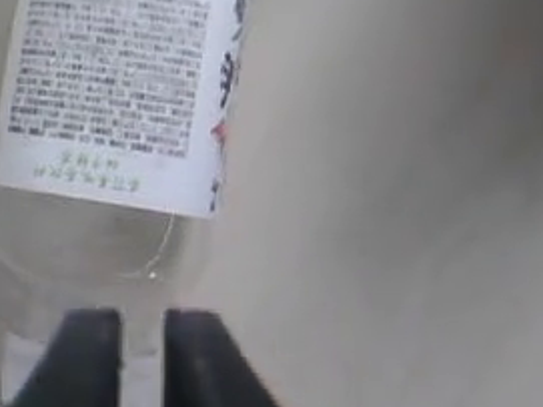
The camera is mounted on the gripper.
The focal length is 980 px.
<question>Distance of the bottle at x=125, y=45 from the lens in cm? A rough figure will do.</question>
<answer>24</answer>
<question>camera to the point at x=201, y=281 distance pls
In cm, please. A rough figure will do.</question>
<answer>30</answer>
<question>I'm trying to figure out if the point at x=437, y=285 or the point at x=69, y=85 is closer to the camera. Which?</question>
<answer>point at x=69, y=85</answer>
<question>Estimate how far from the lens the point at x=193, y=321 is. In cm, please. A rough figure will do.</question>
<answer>11</answer>
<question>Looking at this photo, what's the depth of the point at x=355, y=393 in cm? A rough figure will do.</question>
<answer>30</answer>
